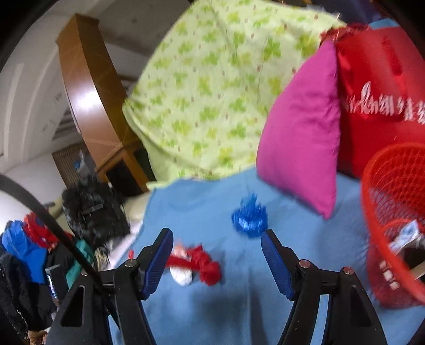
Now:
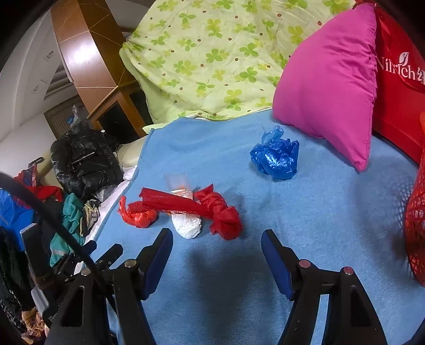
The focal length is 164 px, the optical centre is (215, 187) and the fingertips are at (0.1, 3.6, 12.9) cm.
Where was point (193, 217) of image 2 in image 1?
[185, 269]
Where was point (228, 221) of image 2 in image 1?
[211, 272]
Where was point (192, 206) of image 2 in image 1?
[185, 260]
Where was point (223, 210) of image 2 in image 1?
[208, 264]
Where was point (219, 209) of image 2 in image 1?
[202, 265]
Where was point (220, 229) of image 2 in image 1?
[205, 279]
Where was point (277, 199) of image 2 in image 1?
[250, 254]
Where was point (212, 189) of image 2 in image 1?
[201, 248]
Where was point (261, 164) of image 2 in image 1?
[237, 226]
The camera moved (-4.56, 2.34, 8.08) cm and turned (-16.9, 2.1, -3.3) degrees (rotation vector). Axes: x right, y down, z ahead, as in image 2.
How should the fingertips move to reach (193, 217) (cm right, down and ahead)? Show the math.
In image 1: (185, 269)
Lens distortion: too large to triangulate
Estimated depth ≈ 24.7 cm
Right of the camera ≈ -3.3 cm
Down from the camera ≈ 4.7 cm
Offset = (right, down, depth) - fingertips = (-3.3, 4.7, 24.7) - (0.1, 3.6, 12.9) = (-3.4, 1.1, 11.8) cm
Is that point where the fingertips would close? no
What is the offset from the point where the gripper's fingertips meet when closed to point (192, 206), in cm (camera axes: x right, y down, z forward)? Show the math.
In image 1: (185, 260)
Lens distortion: too large to triangulate
Estimated depth ≈ 23.5 cm
Right of the camera = (x - centre x) × depth / focal length = (192 - 215) × 23.5 / 164 = -3.3 cm
Down from the camera = (y - centre y) × depth / focal length = (206 - 187) × 23.5 / 164 = 2.7 cm
Offset = (right, down, depth) - fingertips = (-3.3, 2.7, 23.5) - (0.1, 3.6, 12.9) = (-3.4, -0.9, 10.6) cm
Is that point where the fingertips would close? no
